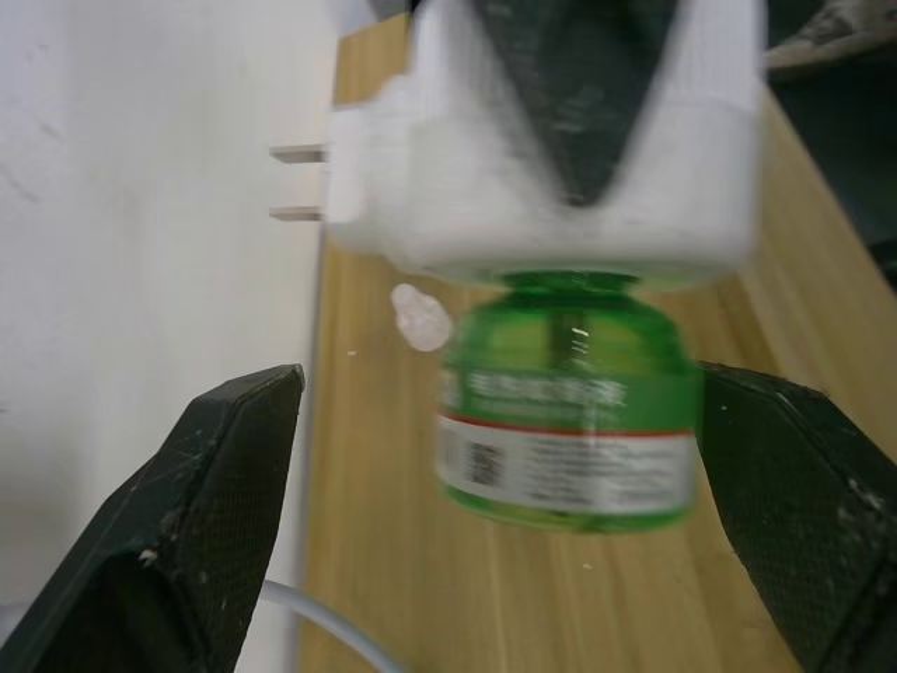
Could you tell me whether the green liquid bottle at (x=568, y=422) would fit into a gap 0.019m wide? no
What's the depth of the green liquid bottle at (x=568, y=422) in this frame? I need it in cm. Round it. 8cm from the camera.
